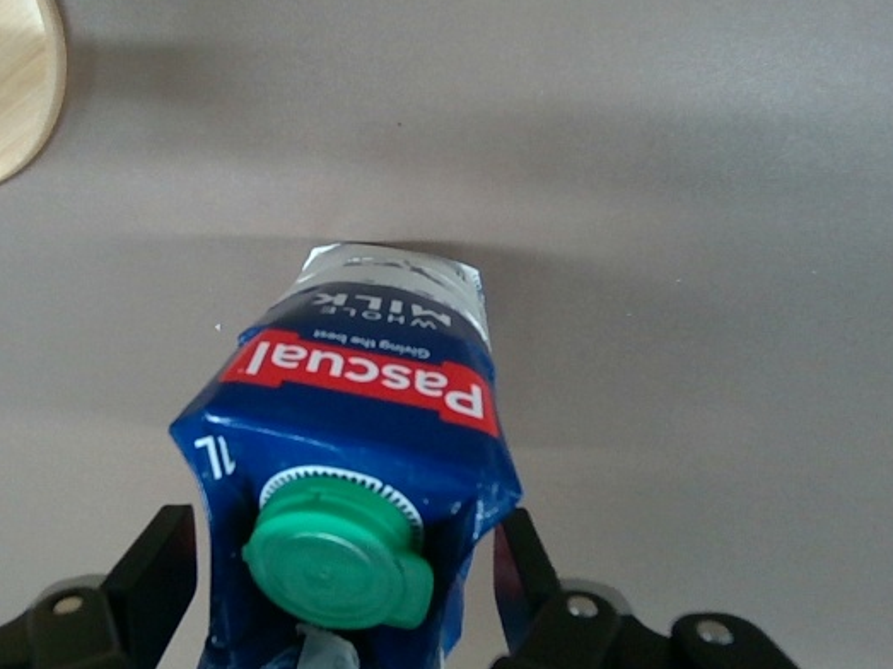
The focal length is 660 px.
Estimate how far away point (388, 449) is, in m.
0.121
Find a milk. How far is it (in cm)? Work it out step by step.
Location: (362, 403)
Opposite edges: (200, 487), (514, 468)
Apparent size = sqrt((514 - 200)^2 + (487 - 468)^2) = 315 px
True size ≈ 5.9 cm
Depth = focal length * true size / apparent size = 660 * 5.9 / 315 = 12.4 cm
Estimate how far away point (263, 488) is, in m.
0.124
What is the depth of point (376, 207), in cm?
29.0
